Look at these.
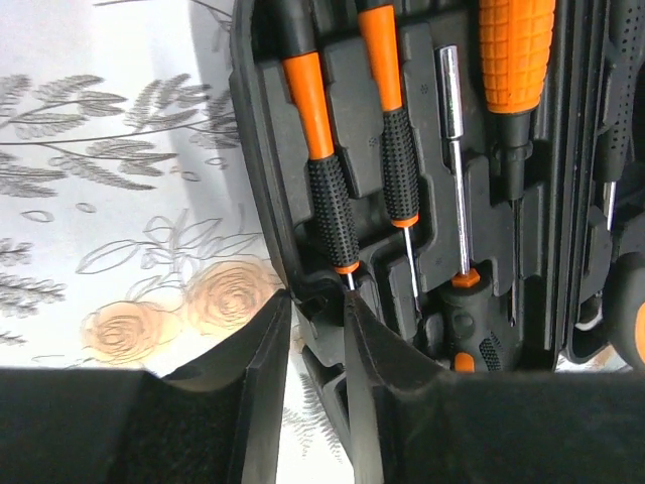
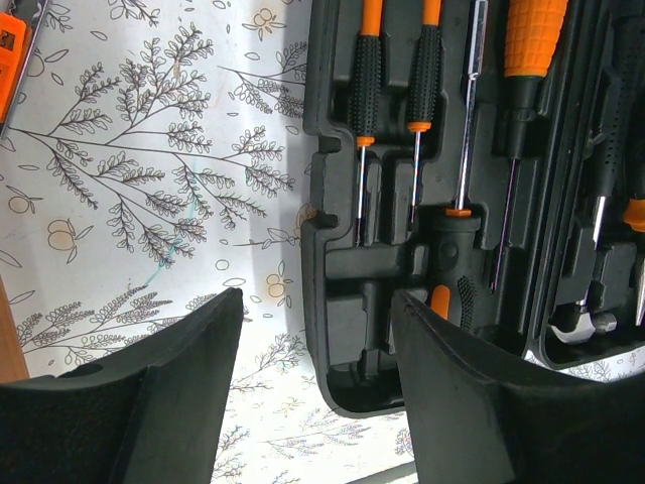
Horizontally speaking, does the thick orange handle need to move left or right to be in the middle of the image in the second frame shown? left
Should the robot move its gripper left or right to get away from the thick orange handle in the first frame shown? left
